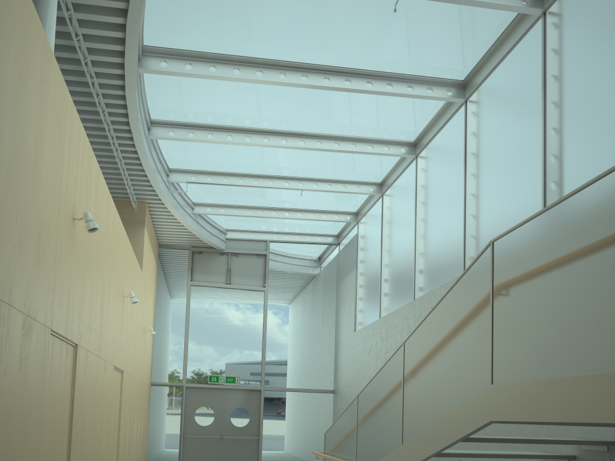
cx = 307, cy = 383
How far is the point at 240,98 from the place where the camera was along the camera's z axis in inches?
293

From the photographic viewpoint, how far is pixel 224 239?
13.2 m

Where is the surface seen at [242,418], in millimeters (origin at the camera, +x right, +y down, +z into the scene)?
(-1668, 918, 13183)

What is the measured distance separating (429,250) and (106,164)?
18.0 ft

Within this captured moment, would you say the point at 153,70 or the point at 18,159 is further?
the point at 153,70

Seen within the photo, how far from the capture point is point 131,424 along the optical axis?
9.33 metres

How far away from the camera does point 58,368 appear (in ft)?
14.9

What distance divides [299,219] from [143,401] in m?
5.52

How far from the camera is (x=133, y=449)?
9.84m

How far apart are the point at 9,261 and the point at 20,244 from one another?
0.75ft

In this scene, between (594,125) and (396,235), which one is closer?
(594,125)

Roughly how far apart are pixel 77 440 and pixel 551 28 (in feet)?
21.9

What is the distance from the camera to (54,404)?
450cm

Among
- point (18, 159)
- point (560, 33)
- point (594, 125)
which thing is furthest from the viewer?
point (560, 33)

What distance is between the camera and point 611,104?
4610 millimetres

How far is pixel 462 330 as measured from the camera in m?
3.90

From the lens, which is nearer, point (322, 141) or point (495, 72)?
point (495, 72)

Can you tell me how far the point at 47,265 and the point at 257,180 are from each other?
6911 millimetres

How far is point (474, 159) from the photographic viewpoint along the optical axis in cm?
698

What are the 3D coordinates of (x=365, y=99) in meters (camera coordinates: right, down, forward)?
(0.86, -4.21, 7.56)

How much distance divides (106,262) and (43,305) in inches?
101

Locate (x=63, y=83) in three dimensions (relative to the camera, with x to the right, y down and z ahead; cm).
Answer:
(-201, -247, 421)

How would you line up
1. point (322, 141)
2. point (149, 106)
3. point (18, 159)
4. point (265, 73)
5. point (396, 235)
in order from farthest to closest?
1. point (396, 235)
2. point (322, 141)
3. point (149, 106)
4. point (265, 73)
5. point (18, 159)
